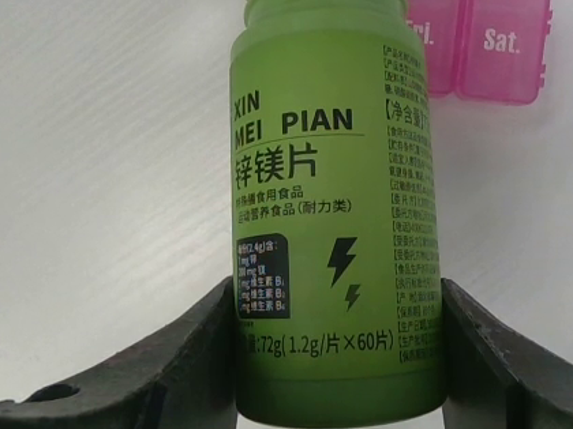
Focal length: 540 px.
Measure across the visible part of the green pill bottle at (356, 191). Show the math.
True span ≈ 4.5 cm
Endpoints: (232, 195), (433, 189)
Span in pixels = √((433 − 232)² + (195 − 189)²) = 201 px
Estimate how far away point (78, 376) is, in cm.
8.4
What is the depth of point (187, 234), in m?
0.205
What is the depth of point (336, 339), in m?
0.104
